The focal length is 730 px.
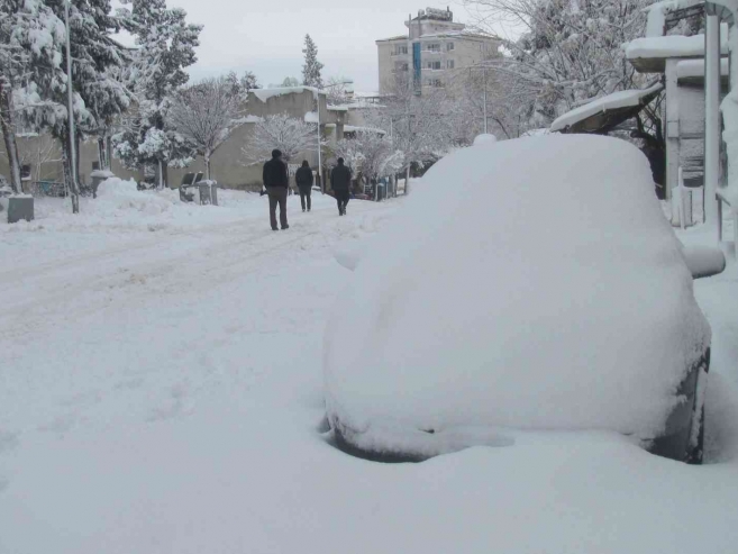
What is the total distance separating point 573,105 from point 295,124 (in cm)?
3270

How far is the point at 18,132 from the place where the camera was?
107ft

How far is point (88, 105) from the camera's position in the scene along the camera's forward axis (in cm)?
2787

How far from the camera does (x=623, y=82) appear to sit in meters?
21.8

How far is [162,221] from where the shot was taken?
19.1 m

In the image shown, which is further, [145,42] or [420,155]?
[420,155]

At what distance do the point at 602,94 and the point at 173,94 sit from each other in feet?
98.8

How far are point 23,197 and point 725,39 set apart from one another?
17.0 m

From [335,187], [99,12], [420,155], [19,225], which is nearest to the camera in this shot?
[19,225]

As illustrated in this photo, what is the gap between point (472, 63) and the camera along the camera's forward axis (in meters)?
25.2

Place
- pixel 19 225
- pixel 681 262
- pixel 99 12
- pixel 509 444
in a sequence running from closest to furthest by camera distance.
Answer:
1. pixel 509 444
2. pixel 681 262
3. pixel 19 225
4. pixel 99 12

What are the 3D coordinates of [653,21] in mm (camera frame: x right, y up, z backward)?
(6067, 5447, -15714)

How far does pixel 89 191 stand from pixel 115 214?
44.3 feet

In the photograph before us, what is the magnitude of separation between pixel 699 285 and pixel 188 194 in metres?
27.2

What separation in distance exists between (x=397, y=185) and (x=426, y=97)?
1182 cm

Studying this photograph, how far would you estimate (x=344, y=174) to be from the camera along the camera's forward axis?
70.7 ft

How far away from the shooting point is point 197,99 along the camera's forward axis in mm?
44741

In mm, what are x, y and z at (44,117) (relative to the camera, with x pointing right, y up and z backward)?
(-11842, 5818, -26400)

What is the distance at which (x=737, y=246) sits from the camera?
25.9ft

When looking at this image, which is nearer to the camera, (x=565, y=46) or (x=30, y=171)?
(x=565, y=46)

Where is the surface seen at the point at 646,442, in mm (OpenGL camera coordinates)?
(1062, -632, -2816)

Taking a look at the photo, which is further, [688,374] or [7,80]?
[7,80]

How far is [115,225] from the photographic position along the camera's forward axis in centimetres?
1777
